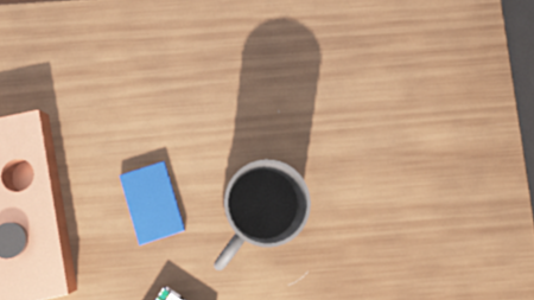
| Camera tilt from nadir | 6° |
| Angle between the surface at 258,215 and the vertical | 90° |
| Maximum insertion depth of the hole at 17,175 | 3 centimetres |
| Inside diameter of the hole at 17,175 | 3 centimetres |
